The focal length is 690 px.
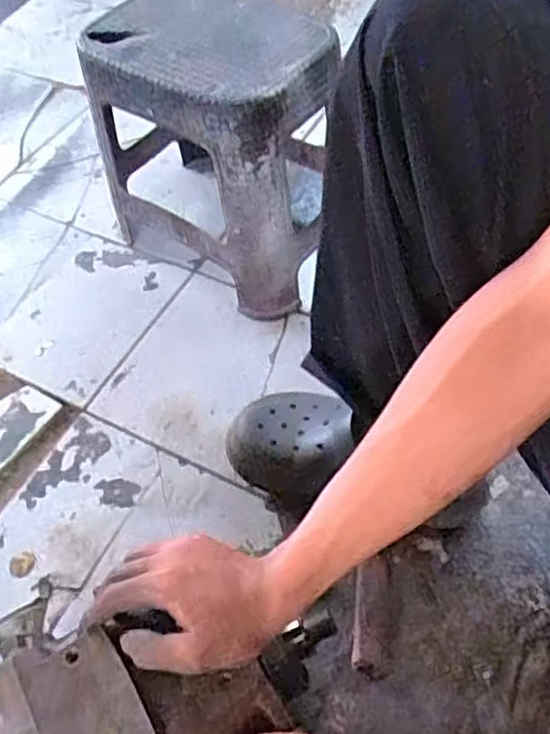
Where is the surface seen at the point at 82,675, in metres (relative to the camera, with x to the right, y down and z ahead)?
(-0.128, 0.204, 0.466)

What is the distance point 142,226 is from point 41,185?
0.242 m

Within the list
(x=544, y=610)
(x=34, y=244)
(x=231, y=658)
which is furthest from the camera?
(x=34, y=244)

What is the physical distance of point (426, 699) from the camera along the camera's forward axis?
63.4cm

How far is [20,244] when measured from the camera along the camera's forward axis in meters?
1.020

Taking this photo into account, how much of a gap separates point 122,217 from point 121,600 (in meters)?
0.604

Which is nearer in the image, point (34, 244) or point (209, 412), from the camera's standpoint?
point (209, 412)

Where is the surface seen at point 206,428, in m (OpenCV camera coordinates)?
(-0.080, 0.072, 0.816)

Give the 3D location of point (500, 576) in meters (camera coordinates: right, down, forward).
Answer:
(0.226, 0.210, 0.696)

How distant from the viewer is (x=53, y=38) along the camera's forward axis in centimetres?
137.9

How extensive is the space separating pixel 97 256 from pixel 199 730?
69.1 centimetres

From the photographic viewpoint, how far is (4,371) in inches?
35.08

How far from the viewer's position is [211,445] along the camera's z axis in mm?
802

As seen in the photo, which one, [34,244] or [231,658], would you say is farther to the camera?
[34,244]

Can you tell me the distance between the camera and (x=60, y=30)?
55.22 inches

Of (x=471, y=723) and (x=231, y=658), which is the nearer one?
(x=231, y=658)

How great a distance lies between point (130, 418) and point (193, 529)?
0.530ft

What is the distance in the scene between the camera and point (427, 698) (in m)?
0.635

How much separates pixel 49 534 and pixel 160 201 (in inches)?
20.73

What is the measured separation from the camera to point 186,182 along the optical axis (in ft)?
3.473

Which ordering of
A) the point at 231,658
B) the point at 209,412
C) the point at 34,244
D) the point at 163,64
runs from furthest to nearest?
the point at 34,244 > the point at 209,412 > the point at 163,64 > the point at 231,658

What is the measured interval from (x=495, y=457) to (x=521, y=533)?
1.148ft

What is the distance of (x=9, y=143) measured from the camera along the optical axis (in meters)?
1.162
